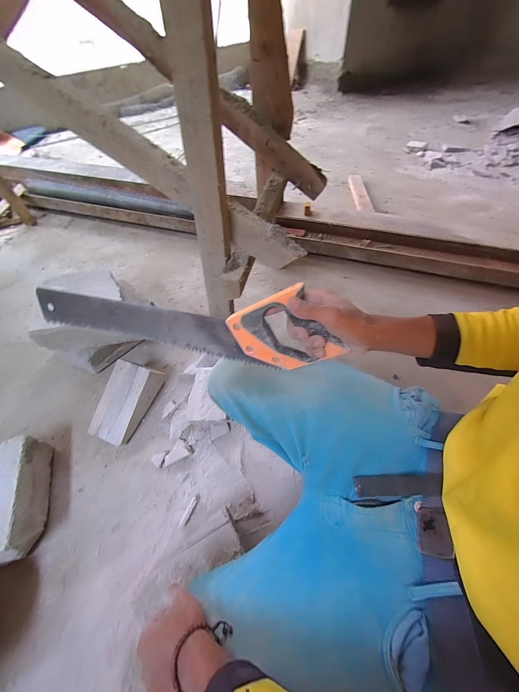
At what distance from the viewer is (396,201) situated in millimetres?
1242

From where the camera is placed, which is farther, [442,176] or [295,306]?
[442,176]

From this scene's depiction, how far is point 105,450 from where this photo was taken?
2.276ft

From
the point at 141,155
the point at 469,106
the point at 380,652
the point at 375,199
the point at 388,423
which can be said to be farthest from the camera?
the point at 469,106

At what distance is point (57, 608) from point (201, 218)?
0.805 metres

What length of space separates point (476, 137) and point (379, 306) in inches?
56.57

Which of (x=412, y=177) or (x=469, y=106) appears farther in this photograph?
(x=469, y=106)

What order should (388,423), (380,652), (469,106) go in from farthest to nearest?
(469,106) → (388,423) → (380,652)

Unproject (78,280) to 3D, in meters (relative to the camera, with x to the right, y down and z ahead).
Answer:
(-0.495, -0.178, 0.746)

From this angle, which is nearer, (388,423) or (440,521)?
(440,521)

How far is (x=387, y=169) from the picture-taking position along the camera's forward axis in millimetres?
1401

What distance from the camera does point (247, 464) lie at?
0.653 m

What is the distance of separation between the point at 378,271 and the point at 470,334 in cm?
73.1

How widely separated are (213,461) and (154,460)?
0.473 feet

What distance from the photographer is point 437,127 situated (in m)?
1.643

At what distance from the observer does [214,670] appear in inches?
10.62

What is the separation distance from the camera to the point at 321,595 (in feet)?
1.062

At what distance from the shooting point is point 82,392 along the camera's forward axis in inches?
30.97

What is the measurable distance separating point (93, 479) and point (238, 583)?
18.77 inches

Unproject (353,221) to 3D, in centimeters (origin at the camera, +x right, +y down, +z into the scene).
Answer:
(35.2, -46.9, 102.5)

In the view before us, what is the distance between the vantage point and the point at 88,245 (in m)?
1.169

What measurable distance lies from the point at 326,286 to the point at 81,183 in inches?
46.25

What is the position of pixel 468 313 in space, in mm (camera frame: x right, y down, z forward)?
(262, -40, 342)
